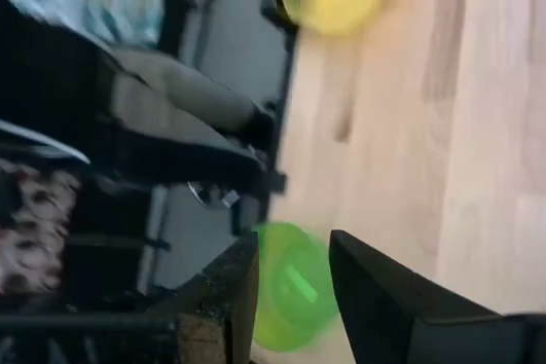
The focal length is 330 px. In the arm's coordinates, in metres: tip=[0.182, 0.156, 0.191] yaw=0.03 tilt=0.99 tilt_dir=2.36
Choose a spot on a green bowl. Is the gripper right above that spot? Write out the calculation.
Green bowl: at (296, 303)
Where the gripper would land: (476, 267)
Error right in the picture ≈ -0.153 m
Error up in the picture ≈ -0.029 m
Picture right, in the arm's axes = (cos(yaw), sin(yaw)) = (cos(0.03), sin(0.03)) = (1.000, 0.030)
Picture up, in the arm's axes = (-sin(yaw), cos(yaw)) = (-0.030, 1.000)
Move = error right × picture right + error up × picture up = -0.153 × (1.000, 0.030) + (-0.029) × (-0.030, 1.000) = (-0.152, -0.034) m
Goal = tip + move = (0.182, 0.156) + (-0.152, -0.034) = (0.030, 0.122) m
Distance to move = √((-0.152)² + (-0.034)²) = 0.156 m
Lined up (within 0.02 m)? 0.156 ≥ 0.02, so no
